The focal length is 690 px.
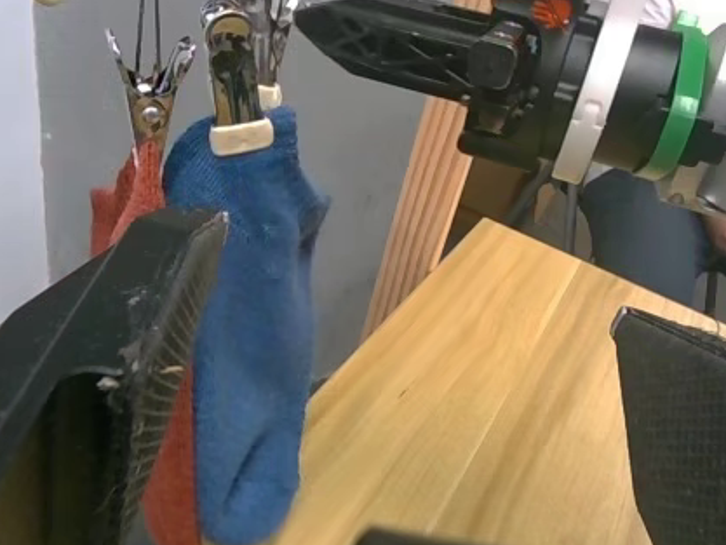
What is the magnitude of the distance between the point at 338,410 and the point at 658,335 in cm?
37.0

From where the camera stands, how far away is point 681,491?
0.265 ft

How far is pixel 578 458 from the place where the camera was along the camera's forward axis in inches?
16.54

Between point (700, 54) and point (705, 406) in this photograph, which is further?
point (700, 54)

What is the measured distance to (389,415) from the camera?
17.68 inches

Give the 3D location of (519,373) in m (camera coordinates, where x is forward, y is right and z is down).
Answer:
(0.480, 0.109, 0.070)

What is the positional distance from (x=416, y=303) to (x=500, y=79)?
34.2 centimetres

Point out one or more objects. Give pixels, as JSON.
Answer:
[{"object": "rust-red sock", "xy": [148, 208]}]

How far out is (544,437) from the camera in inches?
17.10

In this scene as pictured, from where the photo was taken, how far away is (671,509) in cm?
8.2

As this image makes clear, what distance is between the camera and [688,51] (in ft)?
0.697

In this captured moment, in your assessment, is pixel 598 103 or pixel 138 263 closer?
pixel 138 263

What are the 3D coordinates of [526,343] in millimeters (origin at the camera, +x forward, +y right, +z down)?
(501, 119, 52)

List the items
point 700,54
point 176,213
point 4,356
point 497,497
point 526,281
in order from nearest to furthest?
1. point 4,356
2. point 176,213
3. point 700,54
4. point 497,497
5. point 526,281

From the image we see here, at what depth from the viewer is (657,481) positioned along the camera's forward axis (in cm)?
8.6

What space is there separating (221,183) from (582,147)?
0.383 feet

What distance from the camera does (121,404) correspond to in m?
0.063
